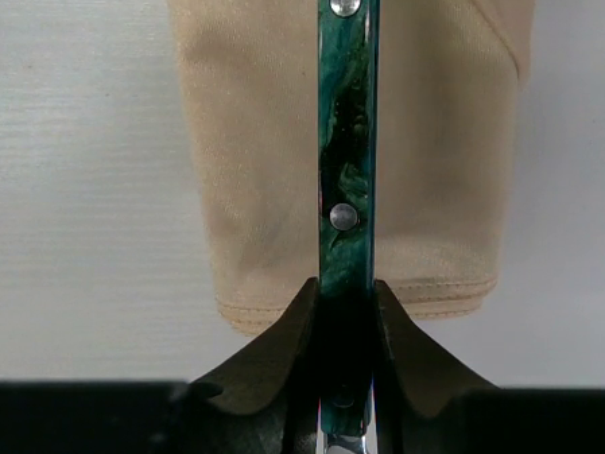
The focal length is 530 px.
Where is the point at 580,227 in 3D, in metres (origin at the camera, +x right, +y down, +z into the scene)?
(0.107, 0.000, 0.194)

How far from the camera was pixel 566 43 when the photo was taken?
156 mm

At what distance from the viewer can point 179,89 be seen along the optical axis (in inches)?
6.06

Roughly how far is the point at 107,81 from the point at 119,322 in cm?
8.8

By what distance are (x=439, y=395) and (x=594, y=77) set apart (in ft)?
0.463

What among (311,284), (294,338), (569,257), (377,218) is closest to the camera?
(294,338)

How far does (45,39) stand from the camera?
145 mm

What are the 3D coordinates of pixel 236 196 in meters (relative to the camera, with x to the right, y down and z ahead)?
(-0.019, -0.009, 0.159)

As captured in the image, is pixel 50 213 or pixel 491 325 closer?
pixel 50 213

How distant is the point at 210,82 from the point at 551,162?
11.9 cm

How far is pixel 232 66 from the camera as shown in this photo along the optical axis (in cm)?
14.0

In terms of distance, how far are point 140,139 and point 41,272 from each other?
0.197 ft

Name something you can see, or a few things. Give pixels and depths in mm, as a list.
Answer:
- narrow case (259, 103): 145 mm
- green-handled utensil (348, 103): 106 mm

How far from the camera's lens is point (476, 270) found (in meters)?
0.168

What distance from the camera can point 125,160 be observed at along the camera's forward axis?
0.164m

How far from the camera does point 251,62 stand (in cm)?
13.9

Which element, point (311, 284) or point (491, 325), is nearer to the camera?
point (311, 284)

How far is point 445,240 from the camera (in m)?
0.163
